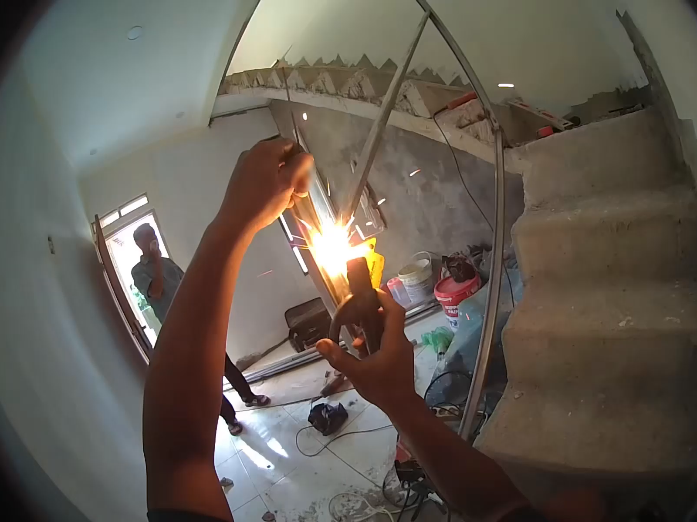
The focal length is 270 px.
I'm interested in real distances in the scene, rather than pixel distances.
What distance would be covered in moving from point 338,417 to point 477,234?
1.642m

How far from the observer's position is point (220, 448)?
1484 mm

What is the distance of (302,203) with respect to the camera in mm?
354

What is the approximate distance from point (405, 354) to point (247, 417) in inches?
81.22

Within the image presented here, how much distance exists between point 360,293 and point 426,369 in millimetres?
1436

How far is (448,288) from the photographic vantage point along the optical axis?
63.67 inches

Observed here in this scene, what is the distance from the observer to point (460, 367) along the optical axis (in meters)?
1.167

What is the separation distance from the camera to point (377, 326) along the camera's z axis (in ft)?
1.077

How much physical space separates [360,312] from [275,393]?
2.140m

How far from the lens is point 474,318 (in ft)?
3.882

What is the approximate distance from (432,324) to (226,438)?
191.2 cm

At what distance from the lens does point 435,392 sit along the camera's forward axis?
122.1cm

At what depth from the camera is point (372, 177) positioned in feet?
8.125

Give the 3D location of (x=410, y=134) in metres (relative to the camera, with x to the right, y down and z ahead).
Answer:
(0.504, -1.064, 2.032)

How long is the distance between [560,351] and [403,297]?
1958mm

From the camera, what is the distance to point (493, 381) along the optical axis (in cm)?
122.4

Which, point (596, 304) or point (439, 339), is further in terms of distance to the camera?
point (439, 339)

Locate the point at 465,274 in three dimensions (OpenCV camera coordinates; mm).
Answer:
(732, 87, 1570)

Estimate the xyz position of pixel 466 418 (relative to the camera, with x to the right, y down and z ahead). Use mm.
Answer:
(290, 403, 545)
